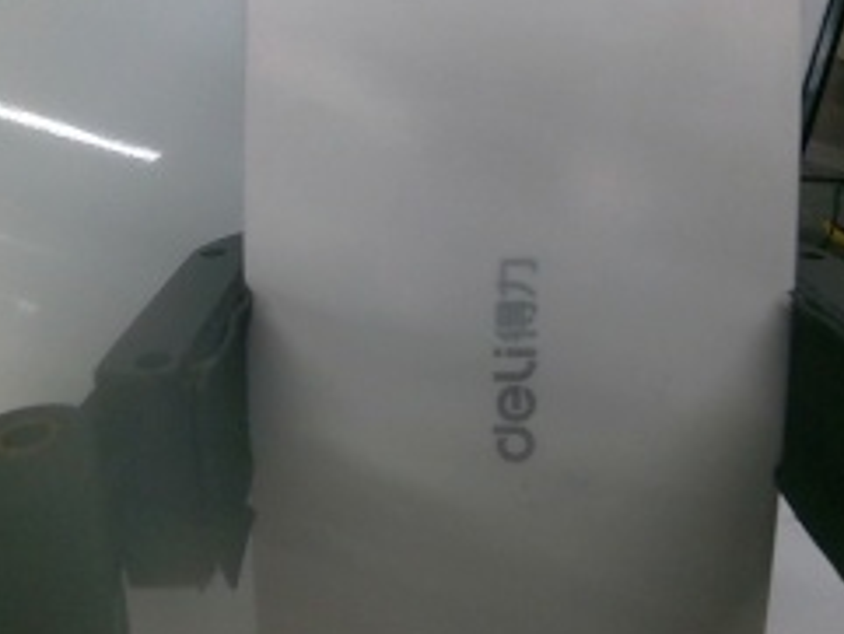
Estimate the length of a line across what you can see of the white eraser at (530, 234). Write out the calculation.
Real size ≈ 6.1 cm
Opposite edges: (246, 234), (793, 234)
Size in pixels = 793 − 246 = 547 px
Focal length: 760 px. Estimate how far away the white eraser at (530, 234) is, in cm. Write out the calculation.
Depth = focal length × real size / size in pixels = 760 × 6.1 / 547 = 8.5 cm
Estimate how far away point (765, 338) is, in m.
0.085
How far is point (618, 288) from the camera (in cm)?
8.4
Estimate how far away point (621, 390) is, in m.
0.084
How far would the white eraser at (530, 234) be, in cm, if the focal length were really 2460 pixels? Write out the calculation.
Depth = focal length × real size / size in pixels = 2460 × 6.1 / 547 = 27.4 cm
